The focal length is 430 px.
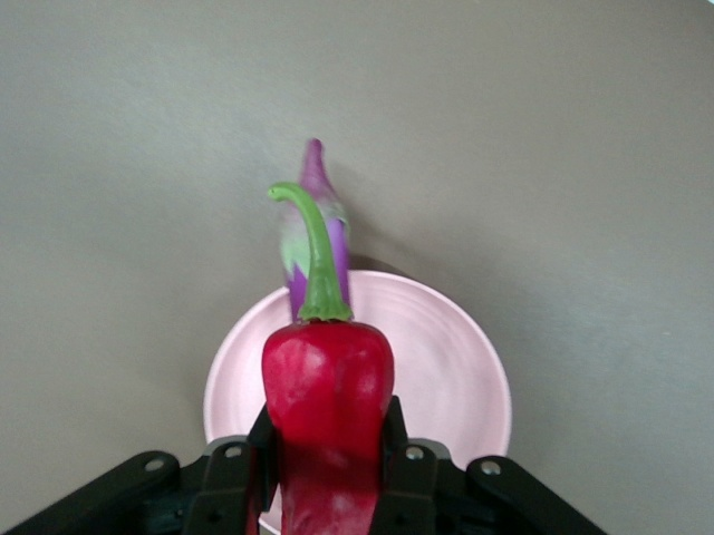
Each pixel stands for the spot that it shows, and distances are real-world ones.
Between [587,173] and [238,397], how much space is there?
0.276m

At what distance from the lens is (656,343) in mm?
298

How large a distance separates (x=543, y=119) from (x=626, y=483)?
0.265 meters

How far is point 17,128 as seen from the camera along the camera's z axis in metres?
0.279

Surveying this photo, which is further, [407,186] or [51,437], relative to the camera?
[51,437]

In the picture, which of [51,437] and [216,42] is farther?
[51,437]

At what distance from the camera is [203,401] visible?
303mm

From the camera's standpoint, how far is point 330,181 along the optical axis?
283 millimetres

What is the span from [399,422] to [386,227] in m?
0.168

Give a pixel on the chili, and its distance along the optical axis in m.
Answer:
[327,412], 0.126 m

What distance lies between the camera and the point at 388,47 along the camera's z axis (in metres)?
0.273

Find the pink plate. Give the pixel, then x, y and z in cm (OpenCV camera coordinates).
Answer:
[446, 380], at (5.8, 7.3, 29.2)

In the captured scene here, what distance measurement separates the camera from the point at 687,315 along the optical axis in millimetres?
295

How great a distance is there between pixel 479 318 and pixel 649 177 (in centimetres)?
14.5

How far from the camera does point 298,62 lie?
0.274m

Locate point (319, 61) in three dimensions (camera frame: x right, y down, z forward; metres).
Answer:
(-0.026, -0.134, 0.274)

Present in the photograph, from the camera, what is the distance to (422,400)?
295mm

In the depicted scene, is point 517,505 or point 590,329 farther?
point 590,329

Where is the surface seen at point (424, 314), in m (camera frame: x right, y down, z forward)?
(0.042, 0.028, 0.284)
